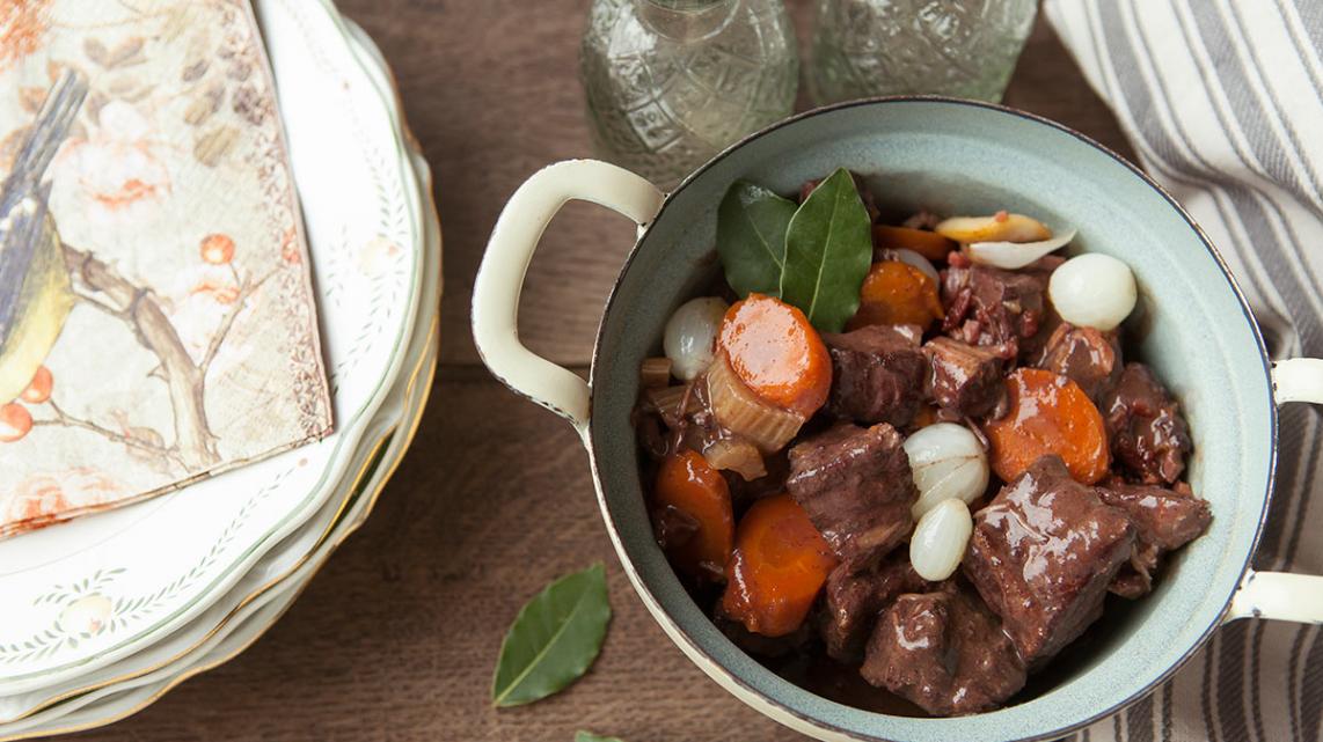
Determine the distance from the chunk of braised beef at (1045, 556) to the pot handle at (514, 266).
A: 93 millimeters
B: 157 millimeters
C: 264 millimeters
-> B
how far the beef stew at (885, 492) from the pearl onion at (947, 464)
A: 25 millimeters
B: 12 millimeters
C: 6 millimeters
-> A
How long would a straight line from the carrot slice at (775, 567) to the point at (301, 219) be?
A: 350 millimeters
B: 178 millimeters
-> B
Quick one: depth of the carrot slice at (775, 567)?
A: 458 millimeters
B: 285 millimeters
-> A
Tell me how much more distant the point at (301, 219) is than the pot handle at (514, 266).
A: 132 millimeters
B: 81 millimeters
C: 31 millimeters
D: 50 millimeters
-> B
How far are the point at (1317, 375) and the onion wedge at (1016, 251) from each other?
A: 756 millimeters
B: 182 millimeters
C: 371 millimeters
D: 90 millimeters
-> D
